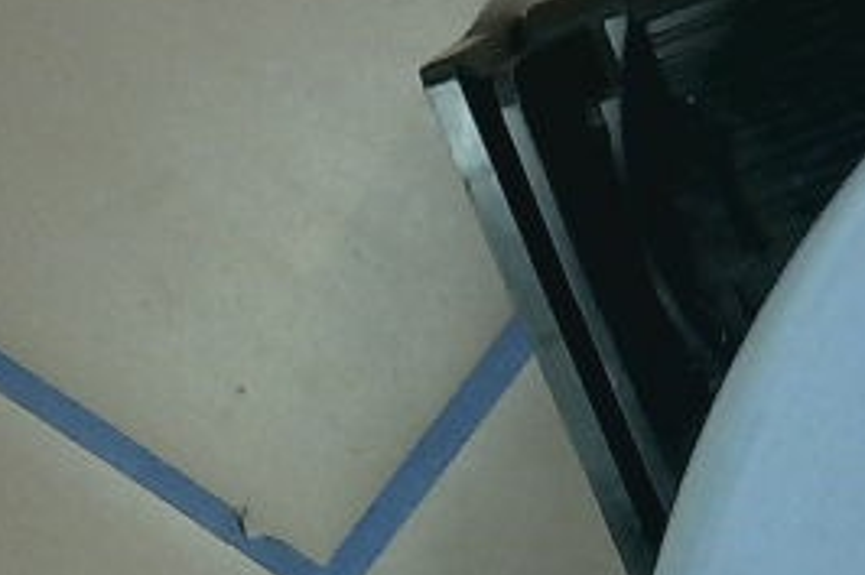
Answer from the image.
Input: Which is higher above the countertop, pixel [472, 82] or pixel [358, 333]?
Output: Pixel [472, 82].
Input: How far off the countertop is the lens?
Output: 36.4 cm.
